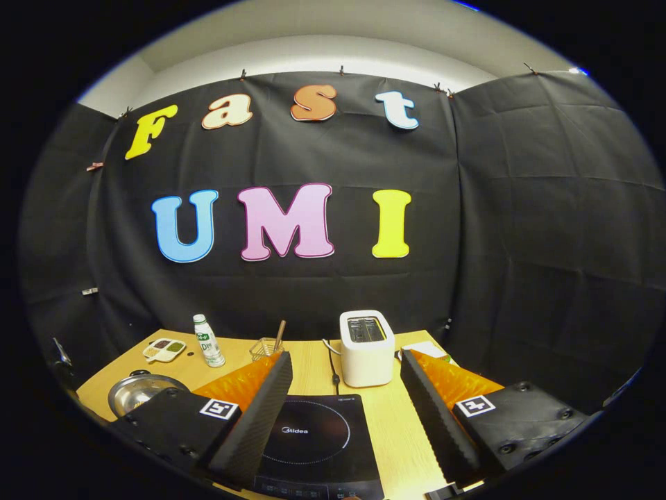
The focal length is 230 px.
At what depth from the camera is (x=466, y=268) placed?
90.9 cm

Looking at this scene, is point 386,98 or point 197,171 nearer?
point 197,171

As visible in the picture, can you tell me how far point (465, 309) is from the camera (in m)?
0.893

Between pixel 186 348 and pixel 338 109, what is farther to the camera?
pixel 338 109

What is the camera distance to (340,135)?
2.830 feet

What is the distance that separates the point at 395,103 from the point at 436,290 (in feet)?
3.578

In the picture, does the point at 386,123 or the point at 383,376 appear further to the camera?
the point at 386,123

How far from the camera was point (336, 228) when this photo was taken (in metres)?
0.887

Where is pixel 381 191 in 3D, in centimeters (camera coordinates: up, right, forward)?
(27.9, 19.9, 89.0)

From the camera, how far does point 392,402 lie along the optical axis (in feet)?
1.308

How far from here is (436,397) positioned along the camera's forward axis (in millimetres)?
71

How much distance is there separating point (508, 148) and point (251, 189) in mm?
1147

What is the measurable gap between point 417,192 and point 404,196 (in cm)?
7.1

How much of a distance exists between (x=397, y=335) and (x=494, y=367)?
549 mm

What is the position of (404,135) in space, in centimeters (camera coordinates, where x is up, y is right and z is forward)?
(61.6, 32.7, 89.4)

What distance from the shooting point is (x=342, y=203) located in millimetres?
882

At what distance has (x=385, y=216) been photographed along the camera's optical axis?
2.945 ft
